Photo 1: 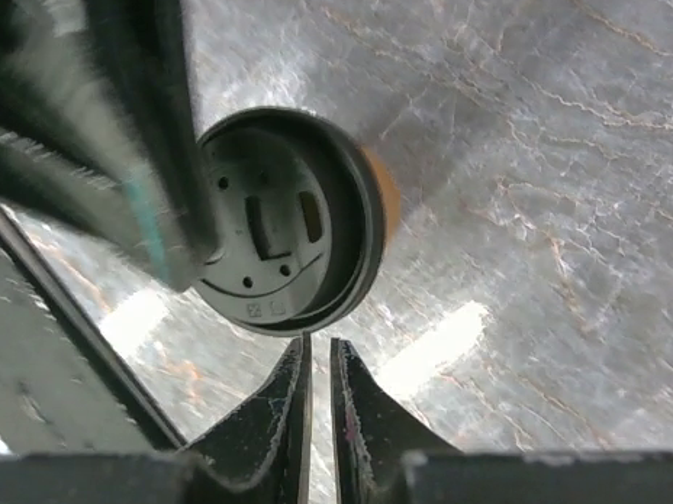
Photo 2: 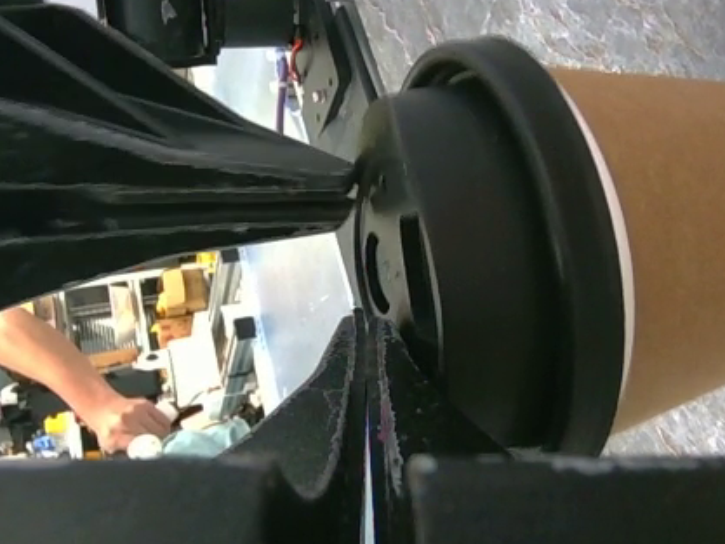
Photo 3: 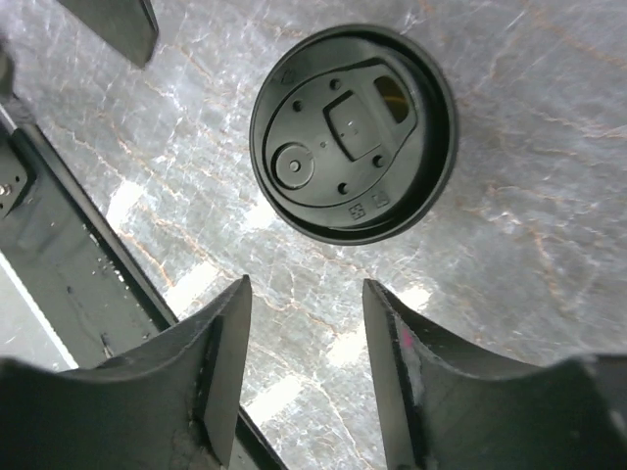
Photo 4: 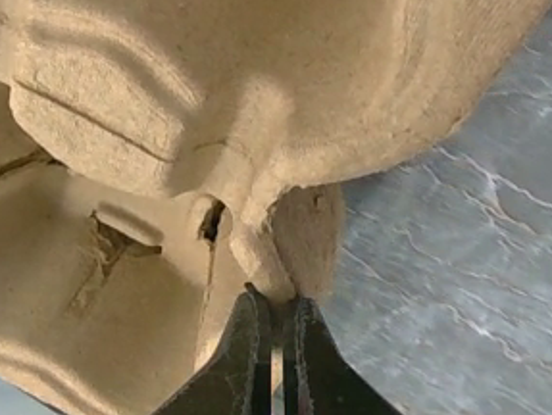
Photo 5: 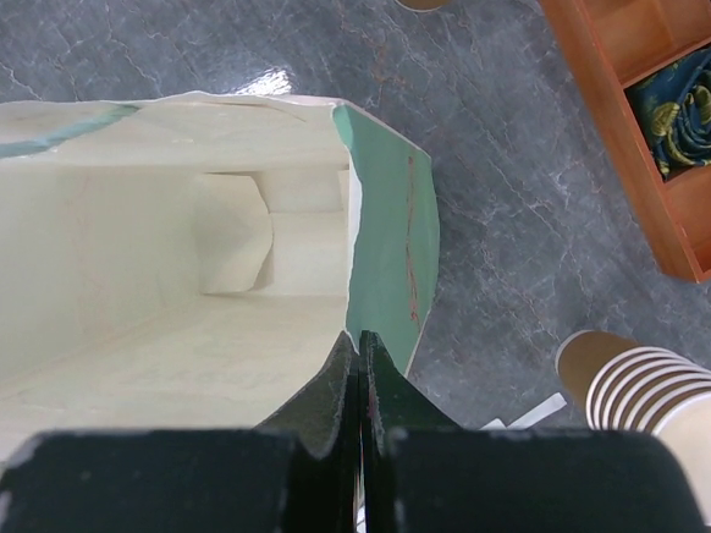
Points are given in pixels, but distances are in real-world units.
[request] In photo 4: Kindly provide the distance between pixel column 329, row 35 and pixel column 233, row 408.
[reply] 6.3 cm
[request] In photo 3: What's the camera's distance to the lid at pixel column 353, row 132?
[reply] 14.6 cm
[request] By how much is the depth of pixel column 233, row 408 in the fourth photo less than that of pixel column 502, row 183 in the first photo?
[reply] 18.4 cm
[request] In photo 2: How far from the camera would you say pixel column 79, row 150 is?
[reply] 11.6 cm
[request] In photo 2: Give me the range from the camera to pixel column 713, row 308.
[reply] 11.2 cm
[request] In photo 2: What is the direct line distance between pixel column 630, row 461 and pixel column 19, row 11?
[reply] 15.3 cm
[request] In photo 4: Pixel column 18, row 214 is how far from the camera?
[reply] 19.2 cm
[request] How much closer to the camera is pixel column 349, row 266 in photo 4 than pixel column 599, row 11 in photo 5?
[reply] 15.8 cm
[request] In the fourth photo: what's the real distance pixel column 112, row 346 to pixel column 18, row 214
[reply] 4.2 cm
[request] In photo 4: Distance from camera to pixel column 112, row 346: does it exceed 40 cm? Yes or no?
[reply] no
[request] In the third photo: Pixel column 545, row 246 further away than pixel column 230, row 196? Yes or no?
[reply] no
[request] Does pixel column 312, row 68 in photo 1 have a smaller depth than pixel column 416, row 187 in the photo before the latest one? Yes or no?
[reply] no
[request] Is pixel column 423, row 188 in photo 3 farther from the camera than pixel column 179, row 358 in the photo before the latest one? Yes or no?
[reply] no
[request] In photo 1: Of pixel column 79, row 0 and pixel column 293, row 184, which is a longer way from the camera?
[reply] pixel column 293, row 184
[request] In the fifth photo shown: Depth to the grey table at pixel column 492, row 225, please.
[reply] 42.5 cm
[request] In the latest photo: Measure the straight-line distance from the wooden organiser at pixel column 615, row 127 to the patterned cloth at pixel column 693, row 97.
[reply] 5.6 cm
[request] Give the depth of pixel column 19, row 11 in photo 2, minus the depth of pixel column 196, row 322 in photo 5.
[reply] -19.4 cm
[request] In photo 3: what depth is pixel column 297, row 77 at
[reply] 15.2 cm
